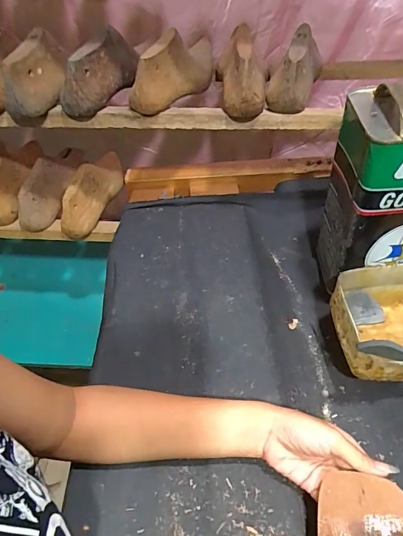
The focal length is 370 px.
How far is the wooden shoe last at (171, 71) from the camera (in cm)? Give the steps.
Opposite edges: (168, 28), (168, 107)
Actual size ≈ 10.9 cm
Apparent size = 107 - 28 = 79 px
Distance = focal length × actual size / apparent size = 370 × 10.9 / 79 = 51.1 cm
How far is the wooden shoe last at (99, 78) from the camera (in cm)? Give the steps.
Opposite edges: (62, 108), (134, 49)
Actual size ≈ 12.7 cm
Apparent size = √((134 - 62)² + (108 - 49)²) = 93 px
Distance = focal length × actual size / apparent size = 370 × 12.7 / 93 = 50.5 cm
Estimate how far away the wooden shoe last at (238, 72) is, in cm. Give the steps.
Opposite edges: (233, 30), (254, 118)
Actual size ≈ 12.3 cm
Apparent size = √((254 - 233)² + (118 - 30)²) = 90 px
Distance = focal length × actual size / apparent size = 370 × 12.3 / 90 = 50.6 cm
